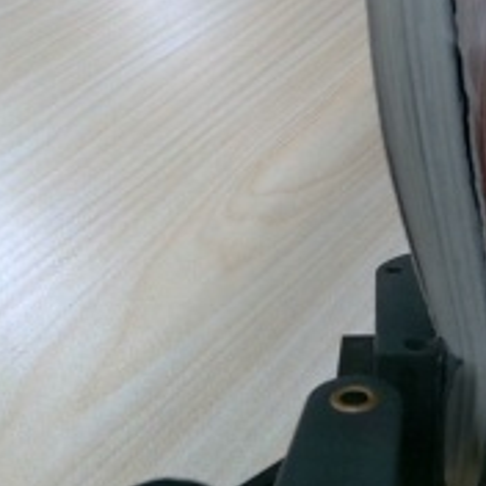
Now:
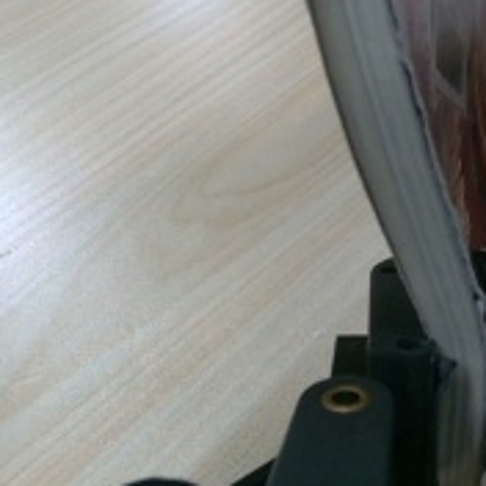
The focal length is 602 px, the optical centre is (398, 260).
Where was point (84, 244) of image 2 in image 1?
[120, 267]
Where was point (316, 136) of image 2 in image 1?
[335, 153]
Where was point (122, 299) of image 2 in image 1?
[166, 318]
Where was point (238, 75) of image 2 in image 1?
[251, 98]
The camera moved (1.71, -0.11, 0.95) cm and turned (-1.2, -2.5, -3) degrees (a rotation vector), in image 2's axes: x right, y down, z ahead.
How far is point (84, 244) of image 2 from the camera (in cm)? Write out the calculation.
Same point in image 1: (120, 267)
Lens distortion: small
Without the rotation = (120, 267) rotated by (1.2, 2.5, 3) degrees = (152, 241)
Parallax in x = 152 − 84 = 68 px
Pixels from centre = 152 − 398 = -246 px
Depth = (focal length × move right − pixels from centre × move ahead) ÷ parallax = (602 × 1.71 − (-246) × 0.95) ÷ 68 = (1029.42 − (-233.7)) ÷ 68 = 1263.12 ÷ 68 = 18.6 cm
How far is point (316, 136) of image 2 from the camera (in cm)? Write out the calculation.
Same point in image 1: (335, 153)
Lens distortion: small
Without the rotation = (335, 153) rotated by (1.2, 2.5, 3) degrees = (367, 138)
Parallax in x = 367 − 316 = 51 px
Pixels from centre = 367 − 398 = -31 px
Depth = (focal length × move right − pixels from centre × move ahead) ÷ parallax = (602 × 1.71 − (-31) × 0.95) ÷ 51 = (1029.42 − (-29.45)) ÷ 51 = 1058.87 ÷ 51 = 20.8 cm
